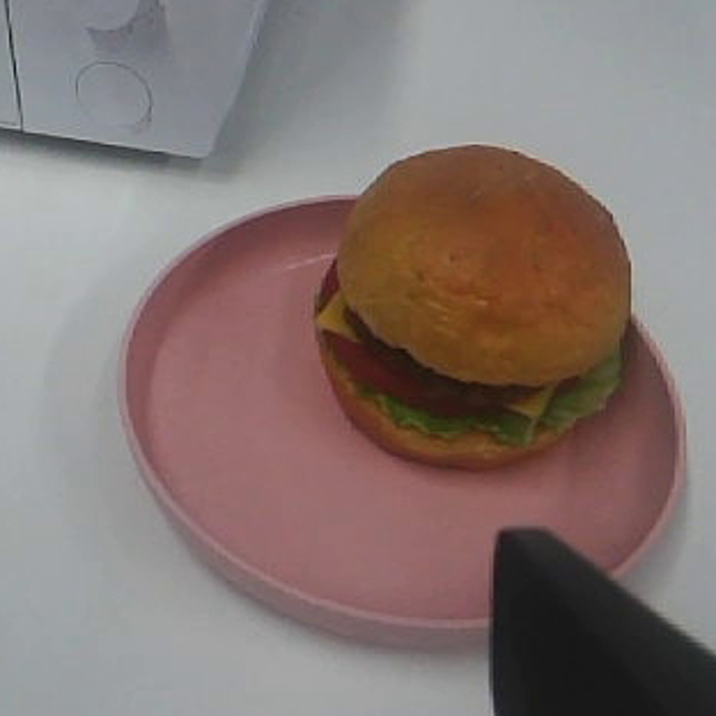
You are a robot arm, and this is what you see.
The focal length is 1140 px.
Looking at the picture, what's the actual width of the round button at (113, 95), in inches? roughly 1.4 inches
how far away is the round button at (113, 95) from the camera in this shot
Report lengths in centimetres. roughly 51.9 centimetres
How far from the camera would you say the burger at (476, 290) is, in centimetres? roughly 38.0 centimetres
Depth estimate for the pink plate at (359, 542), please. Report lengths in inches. roughly 16.3 inches
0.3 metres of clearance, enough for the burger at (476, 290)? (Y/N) Y
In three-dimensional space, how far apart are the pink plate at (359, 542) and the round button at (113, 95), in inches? roughly 9.1 inches
